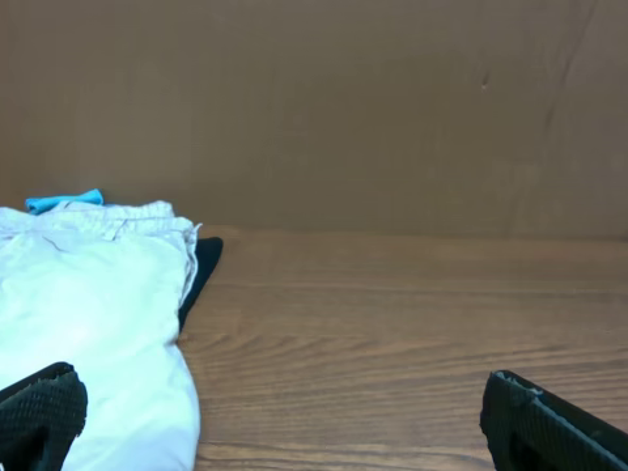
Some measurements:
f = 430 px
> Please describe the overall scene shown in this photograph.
A pale, white-looking fabric item with a gathered edge lies at the left on a brown wood-grain surface, with dark and blue material partly visible behind it. A plain brown panel rises at the back, and the right side of the surface is largely empty. Two dark gripper fingers extend into the view from the lower corners.
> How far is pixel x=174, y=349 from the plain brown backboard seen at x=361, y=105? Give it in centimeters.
38.1 cm
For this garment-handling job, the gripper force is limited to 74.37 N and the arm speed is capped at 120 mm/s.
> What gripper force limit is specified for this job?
74.37 N
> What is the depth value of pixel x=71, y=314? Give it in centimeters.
35.0 cm
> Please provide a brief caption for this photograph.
Folded clothing on a wooden surface
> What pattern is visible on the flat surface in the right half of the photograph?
Wood grain
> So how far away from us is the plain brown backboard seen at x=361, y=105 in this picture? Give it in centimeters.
55.3 cm
